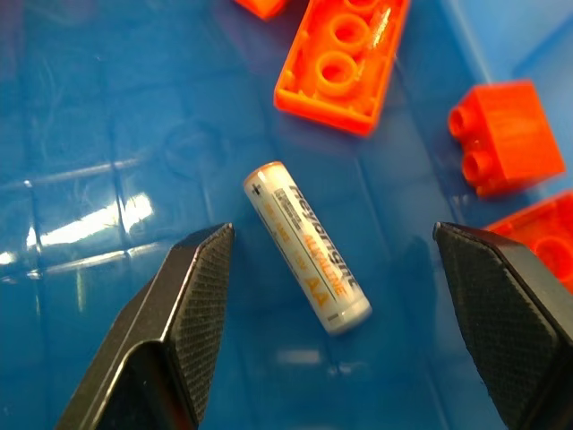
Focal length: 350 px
> Tell me the actual length of the battery @ column 333, row 291.
2.0 inches
> I'd like the distance from the camera to the battery @ column 333, row 291.
3.8 inches
> How wide is the battery @ column 333, row 291 where the fingers would close on it?
0.5 inches
